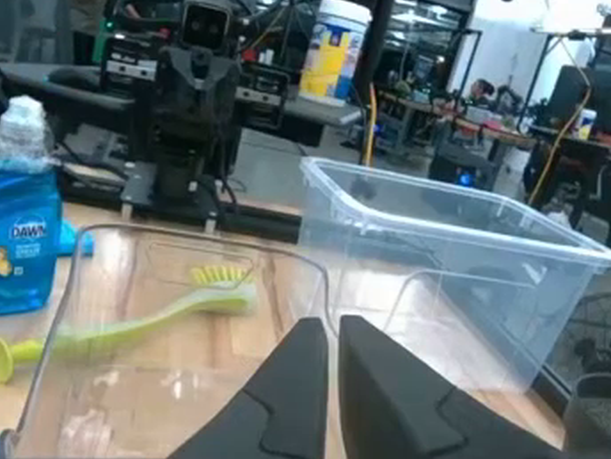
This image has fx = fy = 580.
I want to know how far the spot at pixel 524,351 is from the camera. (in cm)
51.6

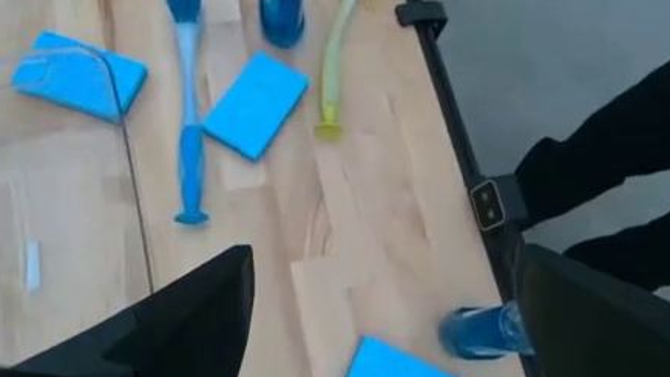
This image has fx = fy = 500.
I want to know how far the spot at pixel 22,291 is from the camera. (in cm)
42.0

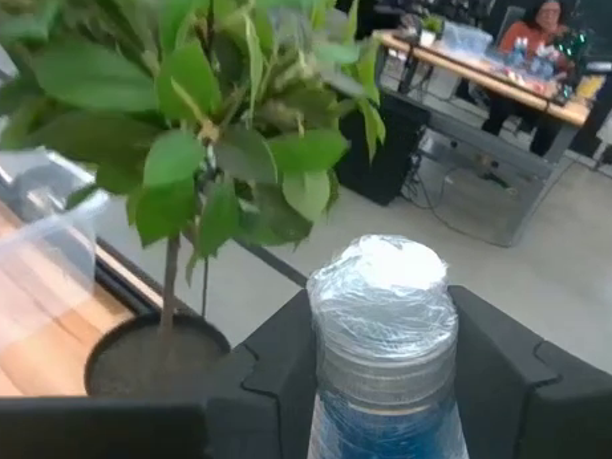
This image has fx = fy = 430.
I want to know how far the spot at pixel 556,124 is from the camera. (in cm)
222.4

